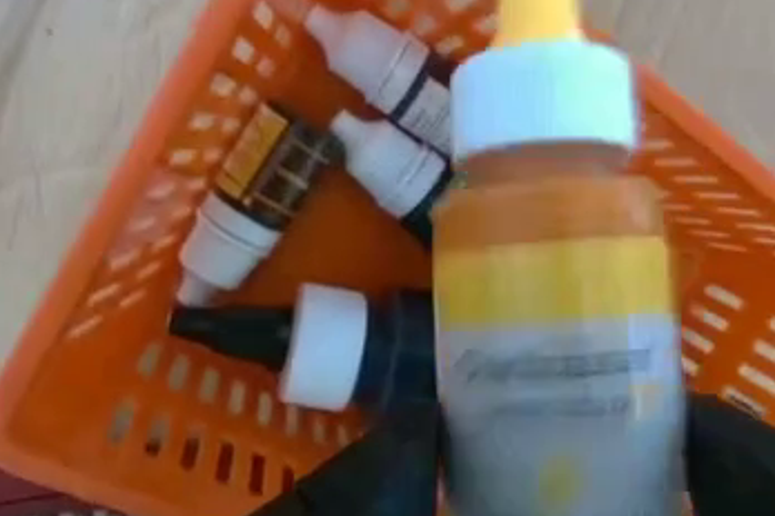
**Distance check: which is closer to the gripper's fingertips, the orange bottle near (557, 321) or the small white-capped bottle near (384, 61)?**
The orange bottle.

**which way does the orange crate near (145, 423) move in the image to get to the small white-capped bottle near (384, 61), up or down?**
Up.

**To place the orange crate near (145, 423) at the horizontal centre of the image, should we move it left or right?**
Right.

